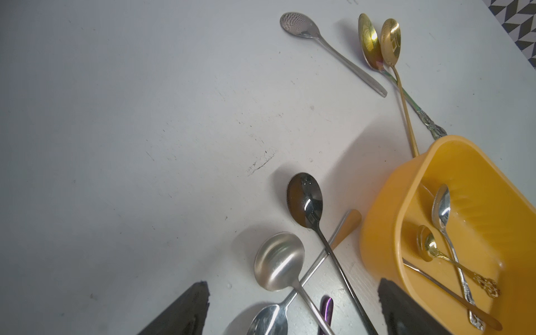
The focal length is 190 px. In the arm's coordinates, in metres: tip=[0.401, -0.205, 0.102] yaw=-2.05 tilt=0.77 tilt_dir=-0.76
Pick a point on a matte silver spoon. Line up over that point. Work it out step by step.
Matte silver spoon: pixel (278, 261)
Spot straight below the gripper: (263, 265)
Error right in the image ≈ 0.012 m
Error up in the image ≈ 0.003 m
Image right, in the arm's axes = (cos(yaw), sin(yaw)) = (cos(-2.05), sin(-2.05)) = (-0.461, -0.887)
Image up, in the arm's axes = (-sin(yaw), cos(yaw)) = (0.887, -0.461)
Move = error right × image right + error up × image up = 0.012 × (-0.461, -0.887) + 0.003 × (0.887, -0.461) = (-0.003, -0.012) m
Target = tip + move = (0.401, -0.205) + (-0.003, -0.012) = (0.398, -0.217) m
Distance to move = √((-0.003)² + (-0.012)²) = 0.012 m
Lined up already (within 0.02 m)? 0.012 < 0.02, so yes
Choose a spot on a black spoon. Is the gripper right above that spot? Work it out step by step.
Black spoon: pixel (305, 200)
Spot straight below the gripper: (263, 265)
Error right in the image ≈ 0.039 m
Error up in the image ≈ 0.054 m
Image right, in the arm's axes = (cos(yaw), sin(yaw)) = (cos(-2.05), sin(-2.05)) = (-0.461, -0.887)
Image up, in the arm's axes = (-sin(yaw), cos(yaw)) = (0.887, -0.461)
Move = error right × image right + error up × image up = 0.039 × (-0.461, -0.887) + 0.054 × (0.887, -0.461) = (0.030, -0.059) m
Target = tip + move = (0.401, -0.205) + (0.030, -0.059) = (0.431, -0.264) m
Distance to move = √(0.030² + (-0.059)²) = 0.066 m
Lined up (within 0.02 m)? 0.066 ≥ 0.02, so no
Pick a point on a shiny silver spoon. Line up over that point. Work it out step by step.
Shiny silver spoon: pixel (269, 319)
Spot straight below the gripper: (263, 265)
Error right in the image ≈ 0.008 m
Error up in the image ≈ -0.043 m
Image right, in the arm's axes = (cos(yaw), sin(yaw)) = (cos(-2.05), sin(-2.05)) = (-0.461, -0.887)
Image up, in the arm's axes = (-sin(yaw), cos(yaw)) = (0.887, -0.461)
Move = error right × image right + error up × image up = 0.008 × (-0.461, -0.887) + (-0.043) × (0.887, -0.461) = (-0.042, 0.013) m
Target = tip + move = (0.401, -0.205) + (-0.042, 0.013) = (0.359, -0.192) m
Distance to move = √((-0.042)² + 0.013²) = 0.044 m
Lined up already (within 0.02 m)? 0.044 ≥ 0.02, so no
